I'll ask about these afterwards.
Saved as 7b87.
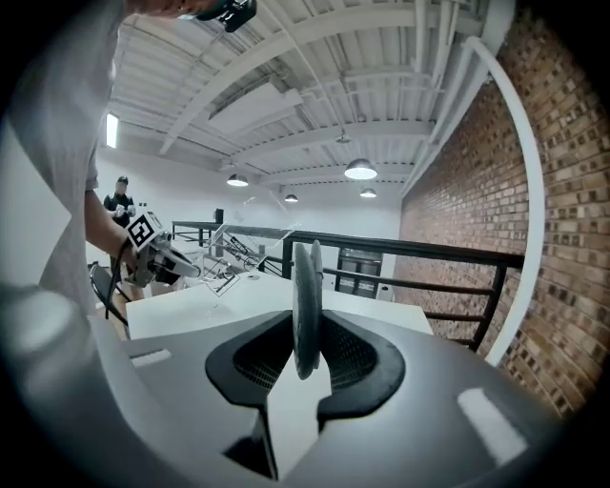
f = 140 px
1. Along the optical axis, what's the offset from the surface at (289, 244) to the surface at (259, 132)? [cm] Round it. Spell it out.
One hundred sixty-two centimetres.
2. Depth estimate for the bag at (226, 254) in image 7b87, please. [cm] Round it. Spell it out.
Thirty-one centimetres.
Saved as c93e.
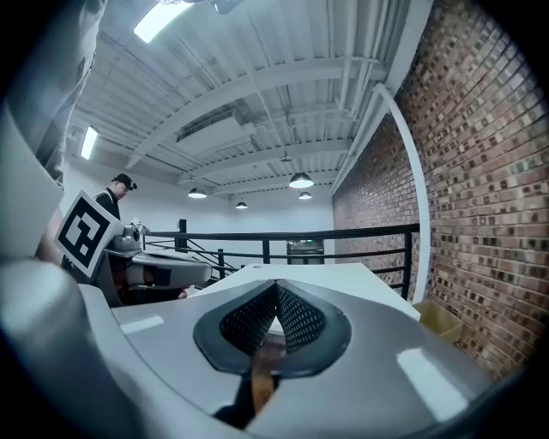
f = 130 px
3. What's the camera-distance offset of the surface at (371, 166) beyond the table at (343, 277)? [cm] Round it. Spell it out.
One hundred twenty-seven centimetres.
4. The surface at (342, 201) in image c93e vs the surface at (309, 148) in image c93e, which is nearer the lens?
The surface at (309, 148) in image c93e.
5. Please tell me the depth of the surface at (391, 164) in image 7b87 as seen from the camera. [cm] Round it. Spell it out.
Three hundred fifty-six centimetres.
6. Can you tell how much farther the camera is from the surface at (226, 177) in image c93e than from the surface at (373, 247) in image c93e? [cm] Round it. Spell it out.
Two hundred seventy-one centimetres.
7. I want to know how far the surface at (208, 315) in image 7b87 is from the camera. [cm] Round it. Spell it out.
Thirty-two centimetres.
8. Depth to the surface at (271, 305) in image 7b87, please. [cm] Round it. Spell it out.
Forty-three centimetres.
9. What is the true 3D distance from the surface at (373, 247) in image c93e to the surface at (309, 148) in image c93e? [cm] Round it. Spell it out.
Two hundred fifty centimetres.
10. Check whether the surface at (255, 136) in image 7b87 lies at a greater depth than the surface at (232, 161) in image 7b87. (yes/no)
No.
